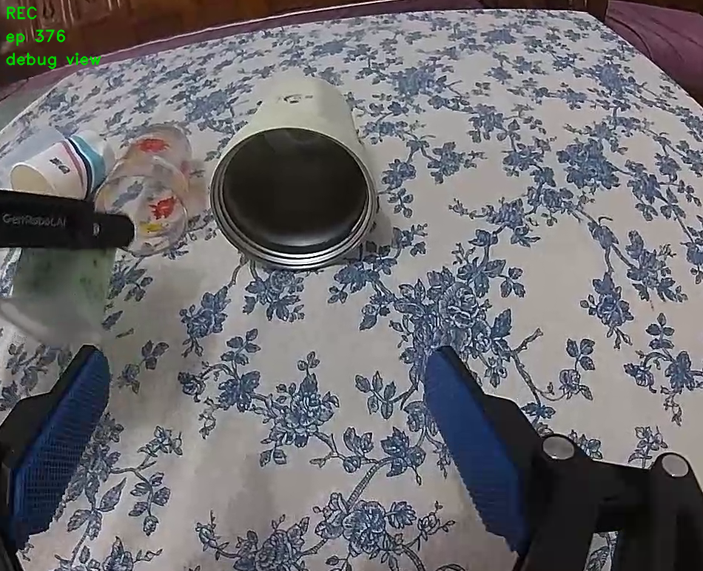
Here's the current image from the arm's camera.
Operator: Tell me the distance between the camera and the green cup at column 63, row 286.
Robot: 7.1 inches
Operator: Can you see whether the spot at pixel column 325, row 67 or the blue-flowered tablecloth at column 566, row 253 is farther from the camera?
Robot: the spot at pixel column 325, row 67
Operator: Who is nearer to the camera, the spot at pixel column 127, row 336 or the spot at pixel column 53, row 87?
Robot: the spot at pixel column 127, row 336
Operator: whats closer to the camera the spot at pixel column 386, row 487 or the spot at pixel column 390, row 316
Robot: the spot at pixel column 386, row 487
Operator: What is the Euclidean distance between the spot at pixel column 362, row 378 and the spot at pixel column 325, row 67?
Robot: 16.4 inches
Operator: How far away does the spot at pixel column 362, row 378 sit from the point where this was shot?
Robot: 8.6 inches
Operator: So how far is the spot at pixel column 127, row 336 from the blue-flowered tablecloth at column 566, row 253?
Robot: 10.6 inches
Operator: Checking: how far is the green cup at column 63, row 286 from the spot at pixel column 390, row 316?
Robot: 6.5 inches
